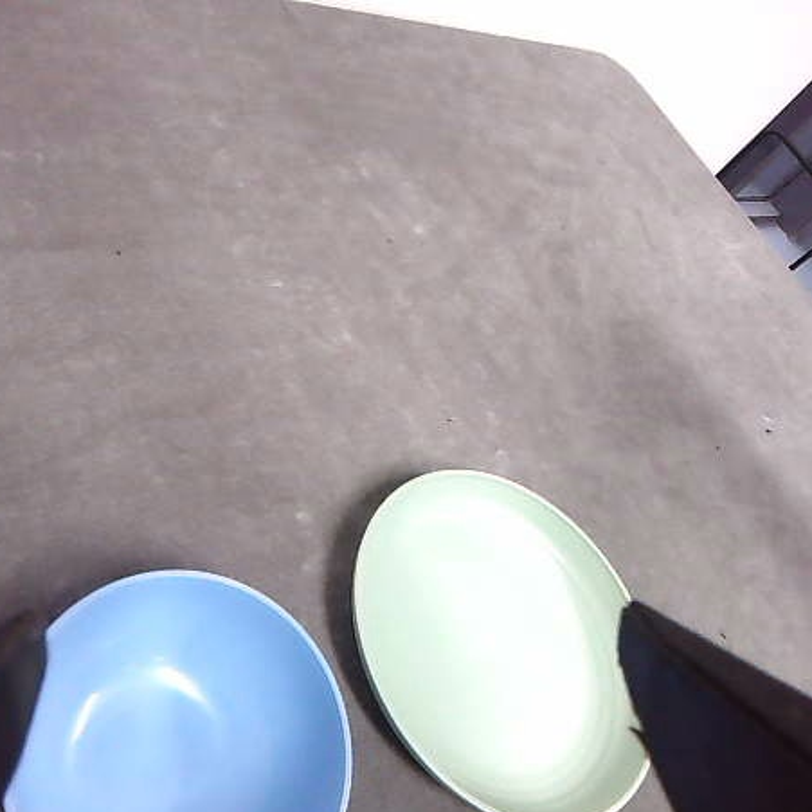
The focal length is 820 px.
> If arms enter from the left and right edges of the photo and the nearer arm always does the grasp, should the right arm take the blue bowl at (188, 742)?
no
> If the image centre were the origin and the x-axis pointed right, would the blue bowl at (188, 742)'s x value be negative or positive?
negative
